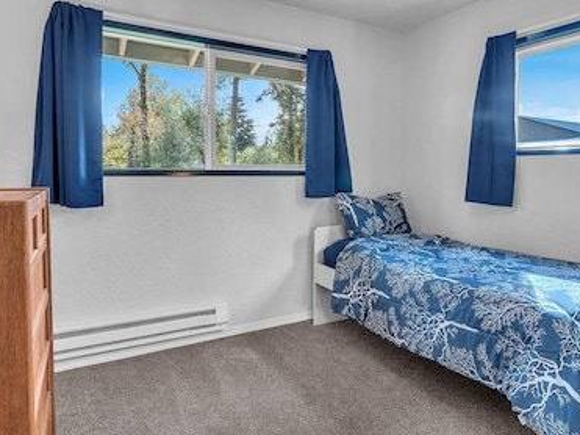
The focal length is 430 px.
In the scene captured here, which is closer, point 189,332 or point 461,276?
point 461,276

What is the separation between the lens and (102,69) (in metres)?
2.66

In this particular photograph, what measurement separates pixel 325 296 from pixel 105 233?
5.44 feet

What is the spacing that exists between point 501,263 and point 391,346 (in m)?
0.92

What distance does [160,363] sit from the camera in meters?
2.71

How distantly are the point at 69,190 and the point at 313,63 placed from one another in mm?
1923

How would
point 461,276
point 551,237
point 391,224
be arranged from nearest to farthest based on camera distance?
point 461,276
point 551,237
point 391,224

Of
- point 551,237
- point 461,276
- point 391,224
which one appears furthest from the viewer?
point 391,224

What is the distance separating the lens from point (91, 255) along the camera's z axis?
8.84 ft

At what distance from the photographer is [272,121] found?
10.8 ft

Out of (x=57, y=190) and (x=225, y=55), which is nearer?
(x=57, y=190)

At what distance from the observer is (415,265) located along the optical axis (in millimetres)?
2528

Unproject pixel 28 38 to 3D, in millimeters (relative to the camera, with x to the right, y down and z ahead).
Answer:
(-1474, -1022, 2460)

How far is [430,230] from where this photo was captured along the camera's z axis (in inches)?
141

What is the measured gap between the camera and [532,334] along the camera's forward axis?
1706 mm

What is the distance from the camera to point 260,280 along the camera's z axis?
3264mm

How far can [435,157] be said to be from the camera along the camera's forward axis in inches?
137

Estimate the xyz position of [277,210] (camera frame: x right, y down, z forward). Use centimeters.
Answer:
(-9, -6, 328)

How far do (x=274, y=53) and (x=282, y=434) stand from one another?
2503 millimetres

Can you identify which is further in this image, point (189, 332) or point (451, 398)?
point (189, 332)

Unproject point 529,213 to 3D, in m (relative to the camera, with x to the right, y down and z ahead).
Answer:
(1.60, -0.03, 2.79)

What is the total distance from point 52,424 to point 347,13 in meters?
3.20

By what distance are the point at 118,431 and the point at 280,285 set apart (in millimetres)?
1565
